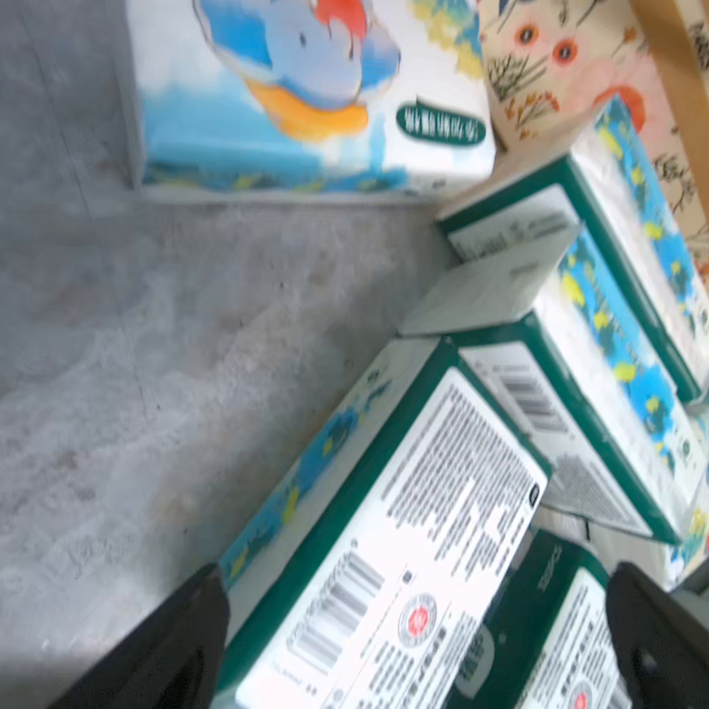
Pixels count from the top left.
How far should the end effector advance along its axis to be level with the white-blue floral pack located at (303, 84) in mm? Answer: Roughly 104 millimetres.
From the wrist camera view, is the white-blue floral pack located at (303, 84) on the gripper's left side? (yes/no) Answer: Yes.
Quick one: in the hand's frame, is the white-blue floral pack located at (303, 84) up or down from the tool line, and how far in mm? Answer: 91 millimetres up.
